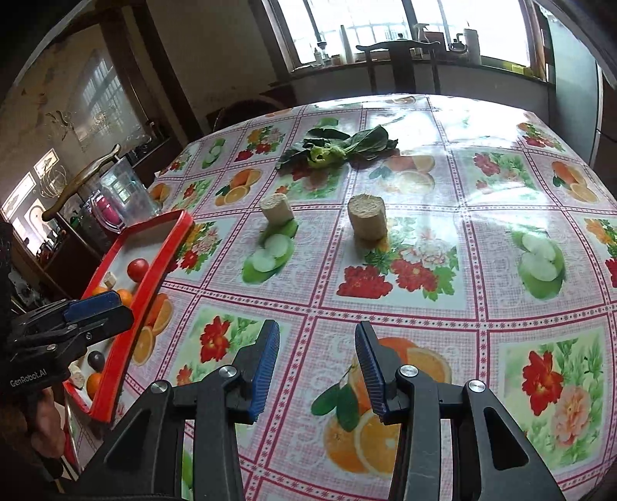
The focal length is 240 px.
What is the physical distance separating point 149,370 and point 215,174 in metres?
0.355

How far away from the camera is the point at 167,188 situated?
43.2 centimetres

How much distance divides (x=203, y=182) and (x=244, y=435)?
0.424 metres

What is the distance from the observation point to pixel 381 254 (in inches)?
7.53

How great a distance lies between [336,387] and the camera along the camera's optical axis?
13.3 cm

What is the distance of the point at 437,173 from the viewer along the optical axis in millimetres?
233

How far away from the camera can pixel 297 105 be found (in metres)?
1.350

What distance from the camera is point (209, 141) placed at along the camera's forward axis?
46.0 centimetres

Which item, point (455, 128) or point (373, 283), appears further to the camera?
point (455, 128)

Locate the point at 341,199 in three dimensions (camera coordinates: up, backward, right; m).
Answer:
(0.071, -0.252, 0.029)

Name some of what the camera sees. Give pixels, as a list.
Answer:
- dark plum (96,360)

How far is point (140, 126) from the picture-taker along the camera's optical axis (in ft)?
3.653

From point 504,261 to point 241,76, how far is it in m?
1.841

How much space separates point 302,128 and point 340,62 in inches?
49.70

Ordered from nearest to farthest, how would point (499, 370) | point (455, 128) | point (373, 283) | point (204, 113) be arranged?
point (499, 370) → point (373, 283) → point (455, 128) → point (204, 113)

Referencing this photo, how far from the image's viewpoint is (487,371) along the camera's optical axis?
107 millimetres

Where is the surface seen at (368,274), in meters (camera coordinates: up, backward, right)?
(-0.008, -0.182, 0.042)

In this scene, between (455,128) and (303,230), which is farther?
(455,128)
